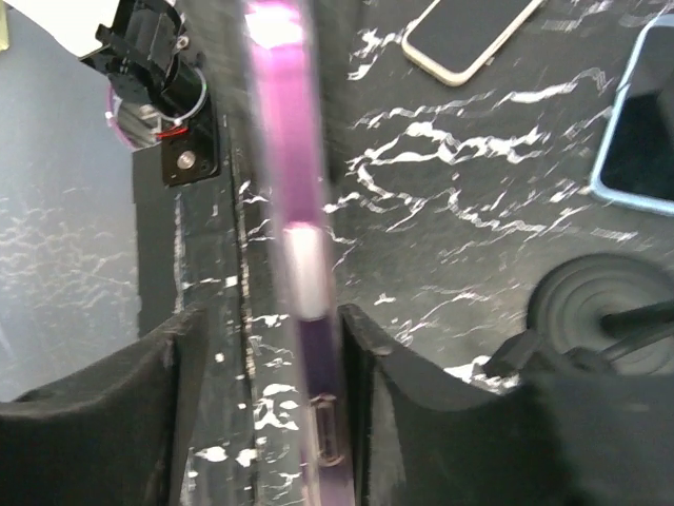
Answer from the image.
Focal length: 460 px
<question>how far is the phone located at (657,173) off the gripper centerline, left or right?
(A) right by 28 cm
(B) left by 28 cm</question>
<answer>(A) right by 28 cm</answer>
<question>Advance the TCP 25 cm along its approach direction: would it remain short of the phone located at (657,173)?
(A) Yes
(B) No</question>
<answer>(B) No</answer>
